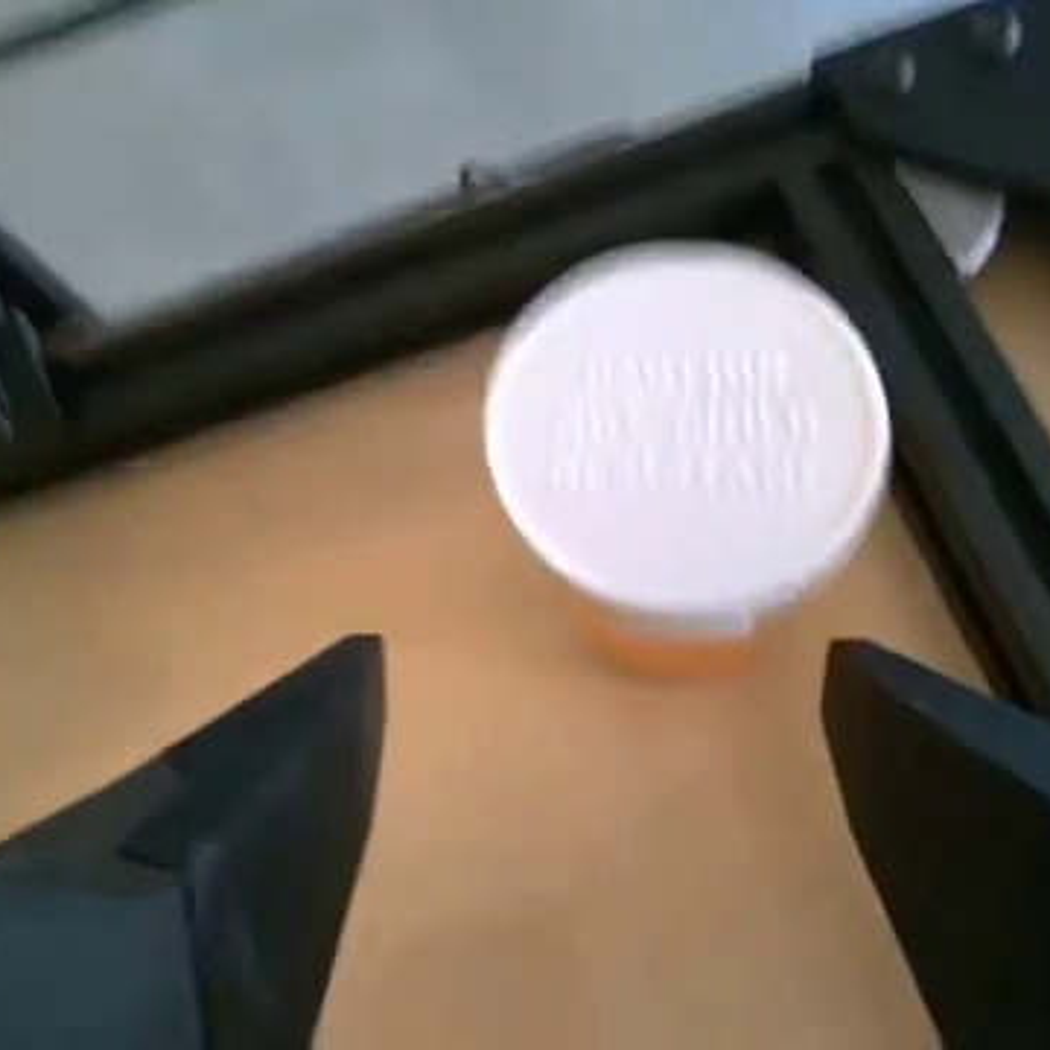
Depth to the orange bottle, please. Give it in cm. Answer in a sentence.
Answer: That's 10.6 cm.
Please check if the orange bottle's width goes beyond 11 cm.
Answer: no
